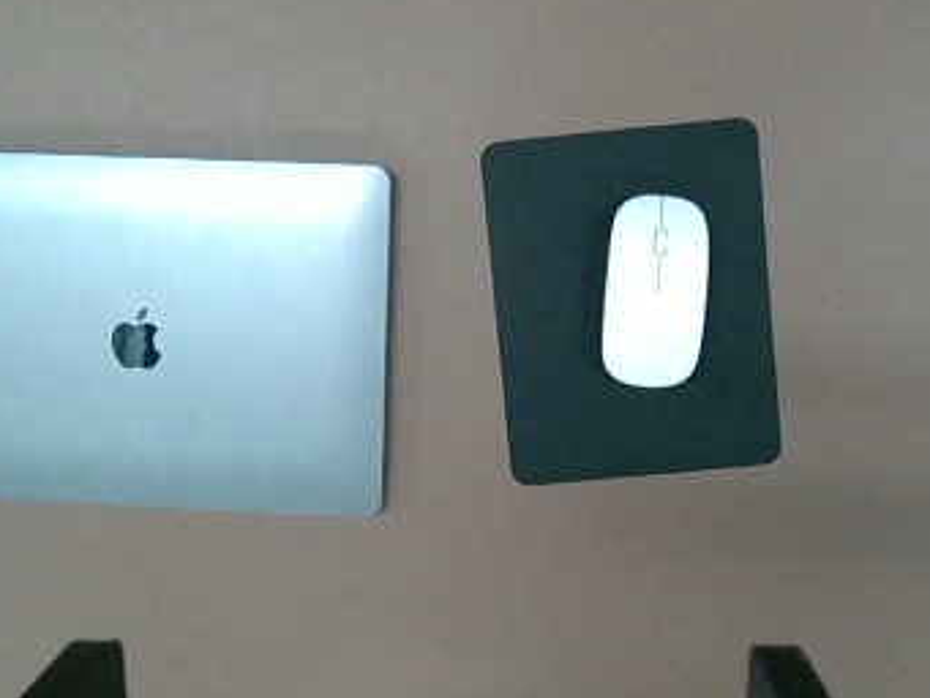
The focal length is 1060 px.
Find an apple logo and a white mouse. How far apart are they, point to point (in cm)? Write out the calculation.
Apple logo: at (132, 342), depth: about 63.5 cm
White mouse: at (661, 246), depth: about 60.4 cm
Gap across the image: about 31.8 cm
Depth gap = 63.5 - 60.4 = 3.1 cm
Total distance = sqrt(gap across the image^2 + depth gap^2) = sqrt(31.8^2 + 3.1^2) = 32.0 cm
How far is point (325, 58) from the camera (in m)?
0.627
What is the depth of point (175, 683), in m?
0.660
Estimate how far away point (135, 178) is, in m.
0.627
